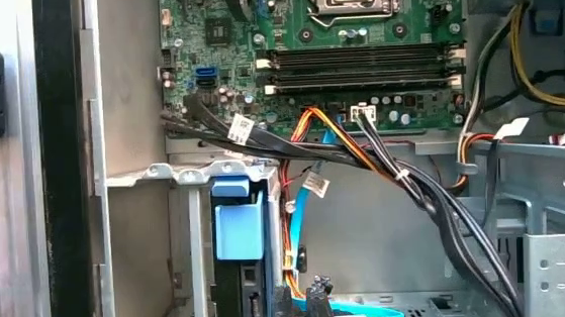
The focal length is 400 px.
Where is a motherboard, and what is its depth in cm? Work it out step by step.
Location: (300, 5)
Opposite edges: (161, 17), (464, 17)
Span in the image = 464 - 161 = 303 px
Physical span ~ 24.4 cm
Depth = focal length * physical span / span in the image = 400 * 24.4 / 303 = 32.2 cm
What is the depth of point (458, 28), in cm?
31.4
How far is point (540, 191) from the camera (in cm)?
22.3
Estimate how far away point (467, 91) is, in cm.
32.0
